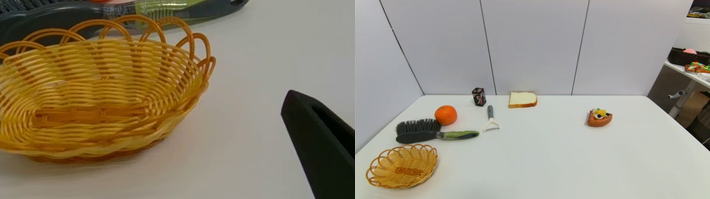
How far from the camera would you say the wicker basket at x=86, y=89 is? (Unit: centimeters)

about 29.7 centimeters

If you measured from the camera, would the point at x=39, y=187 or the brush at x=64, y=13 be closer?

the point at x=39, y=187

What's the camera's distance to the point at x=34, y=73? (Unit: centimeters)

about 29.4 centimeters

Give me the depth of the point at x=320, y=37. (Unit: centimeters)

about 36.0 centimeters

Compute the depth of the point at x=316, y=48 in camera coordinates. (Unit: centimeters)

about 34.8 centimeters

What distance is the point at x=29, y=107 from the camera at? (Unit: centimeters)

about 28.4 centimeters

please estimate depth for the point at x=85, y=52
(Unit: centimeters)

about 30.1 centimeters

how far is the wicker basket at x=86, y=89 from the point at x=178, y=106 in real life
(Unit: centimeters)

about 9.9 centimeters

